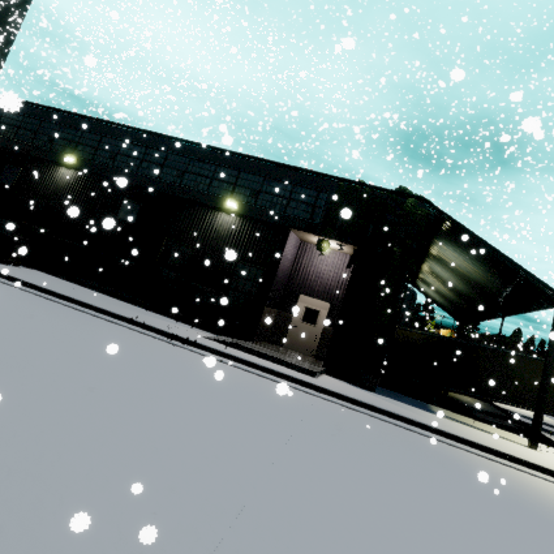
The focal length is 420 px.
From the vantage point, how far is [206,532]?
4.50 meters

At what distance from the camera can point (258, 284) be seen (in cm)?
1809

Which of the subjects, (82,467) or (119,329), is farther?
(119,329)

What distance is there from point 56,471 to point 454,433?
11.1m

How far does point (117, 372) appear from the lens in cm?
915

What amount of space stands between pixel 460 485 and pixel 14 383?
325 inches

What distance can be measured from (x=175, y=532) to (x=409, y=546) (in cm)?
299

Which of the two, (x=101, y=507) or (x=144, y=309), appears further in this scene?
(x=144, y=309)

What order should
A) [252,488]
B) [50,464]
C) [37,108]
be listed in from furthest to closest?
[37,108] > [252,488] > [50,464]

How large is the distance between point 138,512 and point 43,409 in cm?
255

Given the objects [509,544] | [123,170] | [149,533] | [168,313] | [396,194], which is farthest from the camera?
[123,170]

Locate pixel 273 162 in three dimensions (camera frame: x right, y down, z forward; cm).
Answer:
(-11, -523, 1839)

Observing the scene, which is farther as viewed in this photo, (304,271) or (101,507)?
(304,271)

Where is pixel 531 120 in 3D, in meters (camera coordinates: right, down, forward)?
(1.84, -1.13, 2.73)

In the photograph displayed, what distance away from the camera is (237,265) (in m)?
18.5

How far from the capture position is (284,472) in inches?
260

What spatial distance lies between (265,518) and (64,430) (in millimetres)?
2731

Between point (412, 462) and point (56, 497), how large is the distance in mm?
7260

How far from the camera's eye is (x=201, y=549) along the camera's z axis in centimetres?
422

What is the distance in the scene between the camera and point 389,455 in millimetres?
9204

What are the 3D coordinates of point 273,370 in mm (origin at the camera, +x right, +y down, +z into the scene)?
(-39, 2907, 13892)

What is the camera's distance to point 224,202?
18.9 meters

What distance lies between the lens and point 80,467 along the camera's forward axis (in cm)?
503
